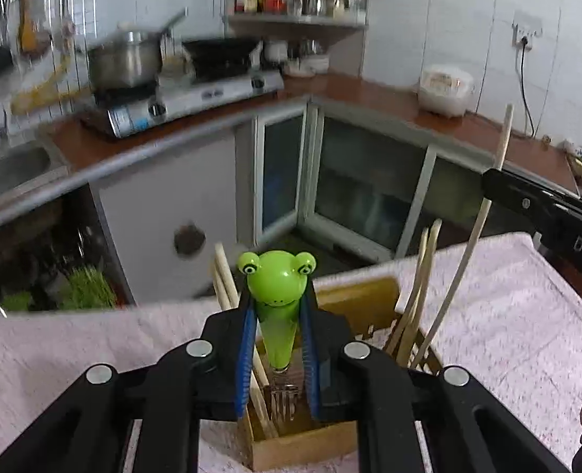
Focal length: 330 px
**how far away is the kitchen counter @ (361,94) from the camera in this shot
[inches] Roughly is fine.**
I'd say 52 in.

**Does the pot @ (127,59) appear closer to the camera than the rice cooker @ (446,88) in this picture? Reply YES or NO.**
YES.

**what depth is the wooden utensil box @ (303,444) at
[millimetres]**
196 mm from the camera.

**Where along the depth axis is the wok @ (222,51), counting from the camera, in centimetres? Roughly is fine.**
I'd say 102 cm.

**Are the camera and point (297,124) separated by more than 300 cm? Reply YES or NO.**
NO.

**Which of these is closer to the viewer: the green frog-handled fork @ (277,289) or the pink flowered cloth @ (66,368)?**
The green frog-handled fork is in front.

